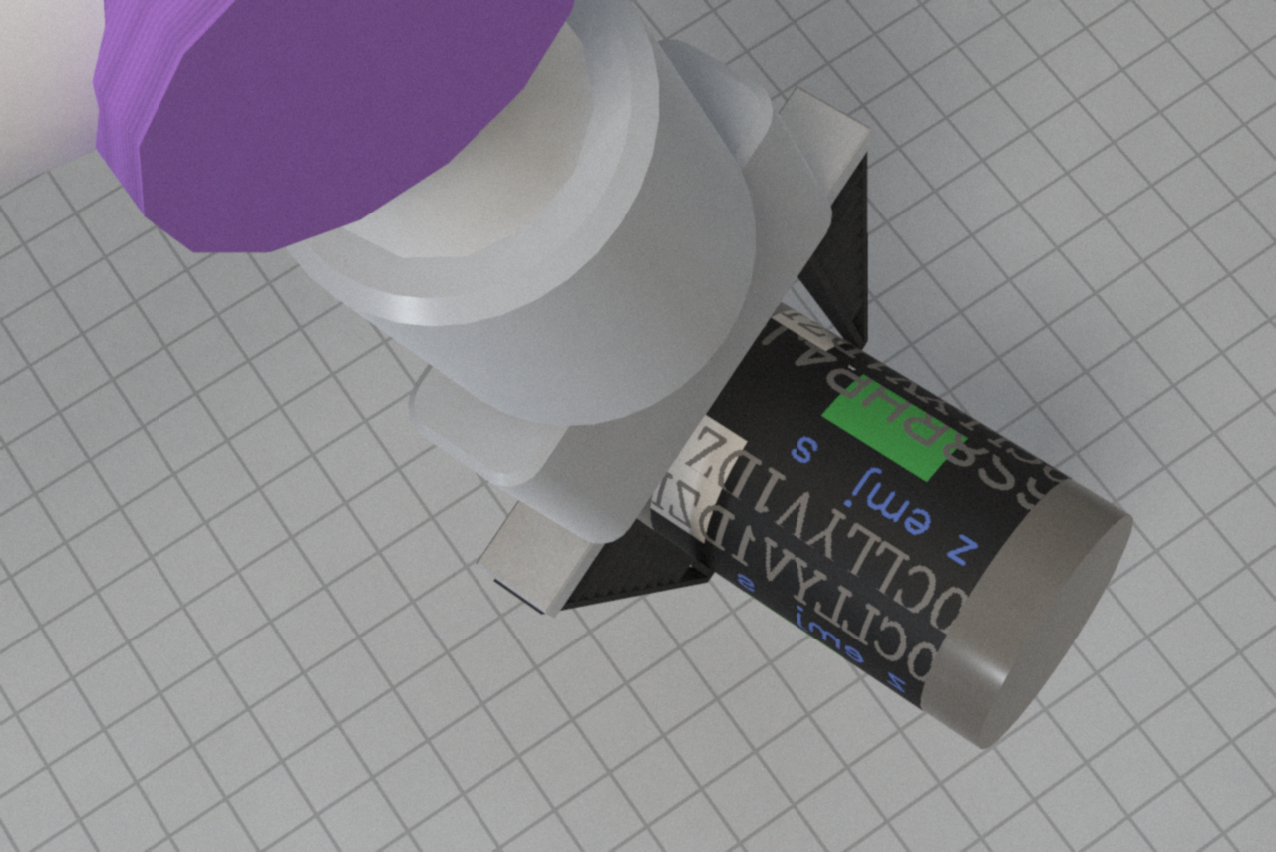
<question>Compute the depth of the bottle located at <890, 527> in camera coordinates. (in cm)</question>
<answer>47.1</answer>
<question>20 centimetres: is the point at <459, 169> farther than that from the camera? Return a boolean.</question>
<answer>true</answer>
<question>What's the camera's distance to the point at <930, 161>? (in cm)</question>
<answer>74.2</answer>
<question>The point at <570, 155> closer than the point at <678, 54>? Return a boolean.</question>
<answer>true</answer>
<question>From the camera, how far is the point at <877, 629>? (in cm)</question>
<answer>47.6</answer>
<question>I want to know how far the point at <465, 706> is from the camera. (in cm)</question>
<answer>67.9</answer>
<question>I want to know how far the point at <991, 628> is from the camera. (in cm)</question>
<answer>46.2</answer>
